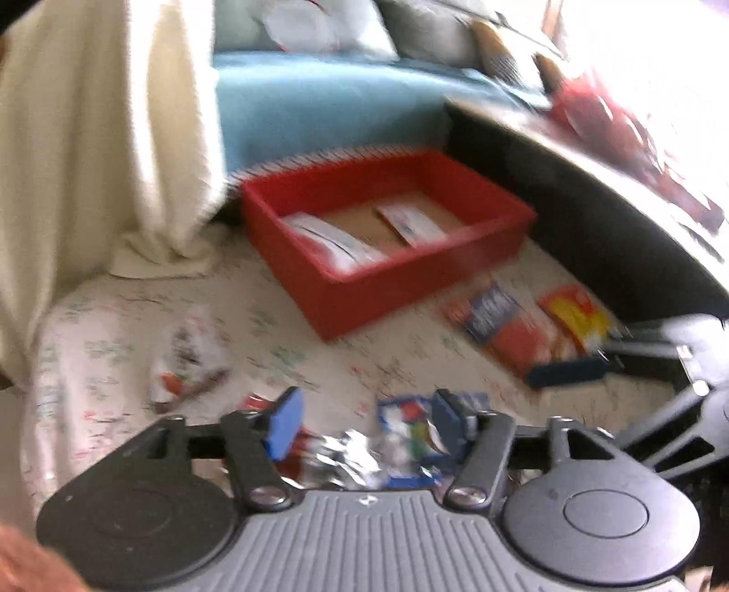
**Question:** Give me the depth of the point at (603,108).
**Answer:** About 0.419 meters

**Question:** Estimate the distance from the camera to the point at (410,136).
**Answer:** About 0.421 meters

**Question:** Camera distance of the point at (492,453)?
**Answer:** About 0.074 meters

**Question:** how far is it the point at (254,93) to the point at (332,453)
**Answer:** About 0.360 meters

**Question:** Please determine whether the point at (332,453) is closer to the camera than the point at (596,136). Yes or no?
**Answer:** Yes

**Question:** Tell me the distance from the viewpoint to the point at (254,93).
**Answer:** About 0.301 meters

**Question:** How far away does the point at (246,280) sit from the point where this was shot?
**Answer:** About 0.307 meters

